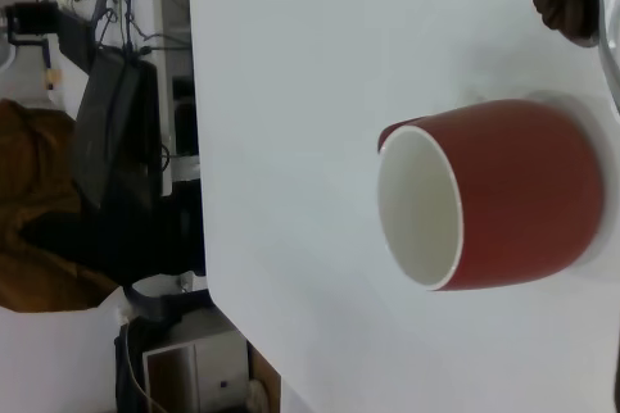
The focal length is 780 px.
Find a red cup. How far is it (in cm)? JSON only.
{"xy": [489, 187], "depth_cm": 34.3}
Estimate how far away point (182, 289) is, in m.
2.501
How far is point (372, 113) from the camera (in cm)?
57.3
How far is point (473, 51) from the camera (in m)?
0.461
